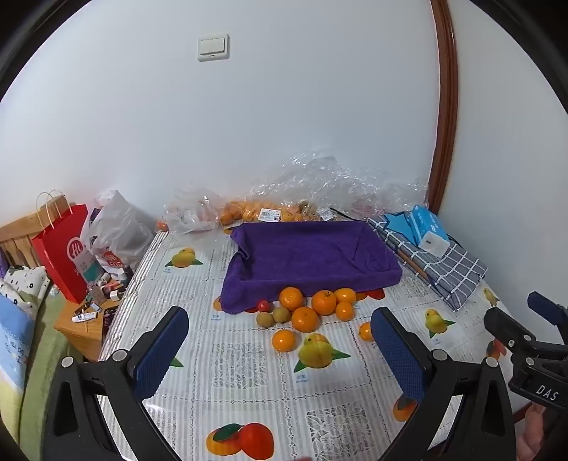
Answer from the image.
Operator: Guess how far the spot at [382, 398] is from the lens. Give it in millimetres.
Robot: 224 millimetres
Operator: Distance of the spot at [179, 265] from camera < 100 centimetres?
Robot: Yes
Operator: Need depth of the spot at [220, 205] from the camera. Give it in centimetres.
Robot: 56.3 centimetres
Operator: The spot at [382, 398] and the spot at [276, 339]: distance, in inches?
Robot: 7.1 inches
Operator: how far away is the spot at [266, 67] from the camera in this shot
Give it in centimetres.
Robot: 45.7 centimetres
